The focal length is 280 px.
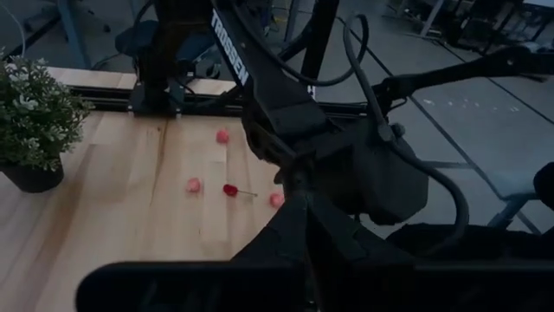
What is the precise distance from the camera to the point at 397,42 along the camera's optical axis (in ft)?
15.528

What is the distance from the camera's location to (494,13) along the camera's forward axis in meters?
4.840

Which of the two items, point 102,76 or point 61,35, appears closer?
point 102,76

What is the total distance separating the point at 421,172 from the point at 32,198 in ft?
1.927

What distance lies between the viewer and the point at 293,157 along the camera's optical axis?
233mm

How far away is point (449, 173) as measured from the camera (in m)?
2.286

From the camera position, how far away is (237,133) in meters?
0.703

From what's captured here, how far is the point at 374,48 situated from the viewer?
430.4 centimetres

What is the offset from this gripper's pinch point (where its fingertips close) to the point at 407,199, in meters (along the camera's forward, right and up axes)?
(0.094, 0.083, -0.011)

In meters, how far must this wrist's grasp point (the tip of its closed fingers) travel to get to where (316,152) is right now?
0.131

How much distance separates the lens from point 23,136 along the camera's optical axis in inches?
14.96

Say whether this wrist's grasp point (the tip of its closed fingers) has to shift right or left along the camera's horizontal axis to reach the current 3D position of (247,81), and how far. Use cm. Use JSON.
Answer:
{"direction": "left", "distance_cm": 4.2}

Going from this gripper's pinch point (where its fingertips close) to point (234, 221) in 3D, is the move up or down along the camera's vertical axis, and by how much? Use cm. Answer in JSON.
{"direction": "down", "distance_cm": 9.4}

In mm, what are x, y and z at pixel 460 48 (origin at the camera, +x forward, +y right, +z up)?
(5143, 3359, 2049)

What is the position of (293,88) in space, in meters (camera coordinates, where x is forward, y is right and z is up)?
(0.287, 0.015, 0.072)

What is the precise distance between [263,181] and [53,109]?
37.3 cm

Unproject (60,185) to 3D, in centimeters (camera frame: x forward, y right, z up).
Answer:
(49.9, -39.4, -4.7)

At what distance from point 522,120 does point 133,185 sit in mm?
4302

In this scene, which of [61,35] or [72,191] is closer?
[72,191]

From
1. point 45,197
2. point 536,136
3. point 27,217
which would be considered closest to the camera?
point 27,217

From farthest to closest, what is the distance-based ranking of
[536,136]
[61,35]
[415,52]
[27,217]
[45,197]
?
[415,52] > [536,136] > [61,35] > [45,197] > [27,217]

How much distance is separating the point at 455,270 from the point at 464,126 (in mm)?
3545

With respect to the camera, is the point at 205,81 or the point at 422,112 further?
the point at 422,112

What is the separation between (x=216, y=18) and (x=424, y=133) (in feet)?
9.213

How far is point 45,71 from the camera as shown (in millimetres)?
401

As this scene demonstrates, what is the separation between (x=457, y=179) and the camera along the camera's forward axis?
2.243m

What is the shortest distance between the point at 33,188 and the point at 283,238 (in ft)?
1.890
